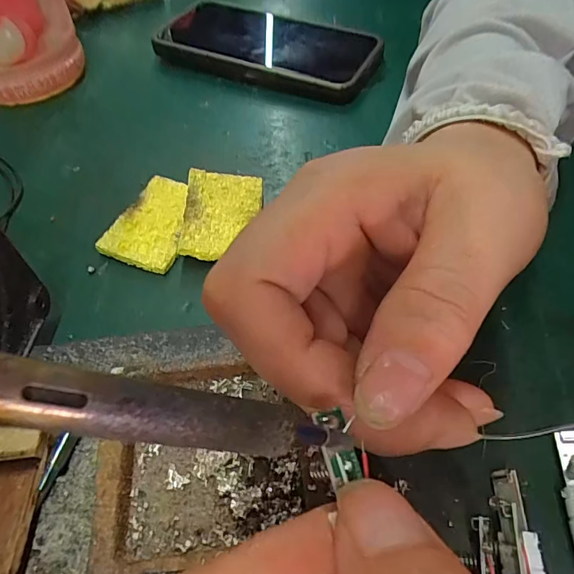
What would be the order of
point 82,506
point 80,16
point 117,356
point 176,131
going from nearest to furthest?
1. point 82,506
2. point 117,356
3. point 176,131
4. point 80,16

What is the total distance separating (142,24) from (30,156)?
0.189 m

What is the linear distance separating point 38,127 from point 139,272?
152 mm

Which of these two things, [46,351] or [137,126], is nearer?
[46,351]

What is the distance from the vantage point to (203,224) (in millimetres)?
219

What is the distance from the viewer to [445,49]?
0.208m

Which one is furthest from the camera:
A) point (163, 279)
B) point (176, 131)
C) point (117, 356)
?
point (176, 131)

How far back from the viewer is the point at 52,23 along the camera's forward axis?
0.282 m

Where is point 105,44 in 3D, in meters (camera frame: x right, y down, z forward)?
(-0.141, -0.189, 0.348)

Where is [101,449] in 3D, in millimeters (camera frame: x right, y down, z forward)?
(-63, 55, 152)

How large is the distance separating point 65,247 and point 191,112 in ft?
0.405

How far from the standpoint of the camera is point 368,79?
0.992ft

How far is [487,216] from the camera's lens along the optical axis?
0.335 feet

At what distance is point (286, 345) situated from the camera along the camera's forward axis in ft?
0.309

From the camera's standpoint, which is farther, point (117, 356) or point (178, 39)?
point (178, 39)

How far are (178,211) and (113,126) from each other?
10.4cm

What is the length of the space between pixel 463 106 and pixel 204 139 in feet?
0.546

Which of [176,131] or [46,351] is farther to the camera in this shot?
[176,131]

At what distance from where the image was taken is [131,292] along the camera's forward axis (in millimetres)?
208

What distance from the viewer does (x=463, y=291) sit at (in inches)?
3.74

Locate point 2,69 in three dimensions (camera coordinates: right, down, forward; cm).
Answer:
(-17.8, -13.6, 28.0)

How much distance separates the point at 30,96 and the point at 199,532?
291mm

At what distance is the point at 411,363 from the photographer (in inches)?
3.68
